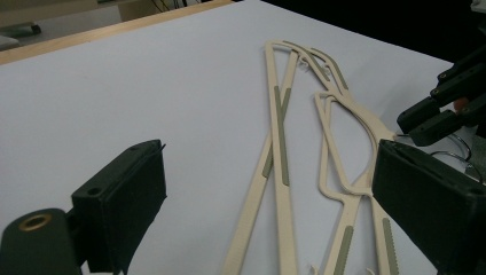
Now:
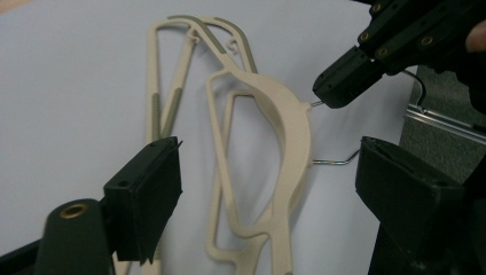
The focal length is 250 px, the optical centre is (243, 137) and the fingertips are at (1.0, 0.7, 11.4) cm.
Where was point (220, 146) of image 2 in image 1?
[325, 127]
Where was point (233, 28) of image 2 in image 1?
[329, 58]
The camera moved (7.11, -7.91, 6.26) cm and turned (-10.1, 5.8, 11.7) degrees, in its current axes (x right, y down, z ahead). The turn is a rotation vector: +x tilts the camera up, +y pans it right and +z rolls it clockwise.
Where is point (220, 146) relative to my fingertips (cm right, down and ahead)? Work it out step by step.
Same point in image 1: (325, 127)
Lens distortion: small
With the camera's turn undone = (325, 127) rotated by (10.1, -5.8, -11.7) degrees = (292, 69)
Parallax in y = 69 − 146 = -77 px
Pixels from centre = 69 − 137 = -68 px
Depth = (focal length × move down − pixels from centre × move ahead) ÷ parallax = (250 × (-7.91) − (-68) × 6.26) ÷ (-77) = (-1977.5 − (-425.68)) ÷ (-77) = -1551.82 ÷ (-77) = 20.2 cm
Right of the camera = (x − centre x) × depth ÷ focal length = (220 − 243) × 20.2 ÷ 250 = -1.9 cm
Down from the camera = (y − centre y) × depth ÷ focal length = (146 − 137) × 20.2 ÷ 250 = 0.7 cm
Offset = (right, down, depth) − fingertips = (-1.9, 0.7, 20.2) − (1.0, 0.7, 11.4) = (-2.9, 0.0, 8.8) cm
Would the fingertips close on that exact spot? no
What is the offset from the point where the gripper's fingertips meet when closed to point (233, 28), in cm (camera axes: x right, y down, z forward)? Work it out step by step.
Same point in image 1: (329, 58)
Lens distortion: small
With the camera's turn undone = (329, 58) rotated by (10.1, -5.8, -11.7) degrees = (284, -5)
Parallax in x = 284 − 233 = 51 px
Pixels from centre = 284 − 243 = 41 px
Depth = (focal length × move right − pixels from centre × move ahead) ÷ parallax = (250 × 7.11 − 41 × 6.26) ÷ 51 = (1777.5 − 256.66) ÷ 51 = 1520.84 ÷ 51 = 29.8 cm
Right of the camera ≈ -1.2 cm
Down from the camera ≈ -13.2 cm
Offset = (right, down, depth) − fingertips = (-1.2, -13.2, 29.8) − (1.0, 0.7, 11.4) = (-2.2, -13.9, 18.4) cm
Would the fingertips close on that exact spot? no
